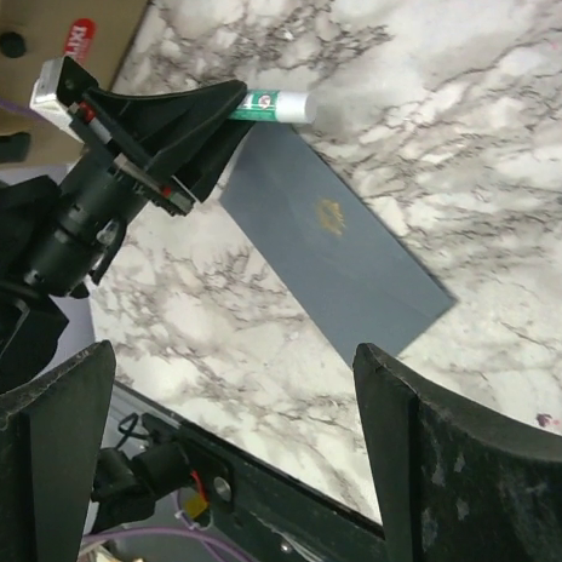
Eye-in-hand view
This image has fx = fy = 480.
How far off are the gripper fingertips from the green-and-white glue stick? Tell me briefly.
My estimate: 21.4 centimetres.
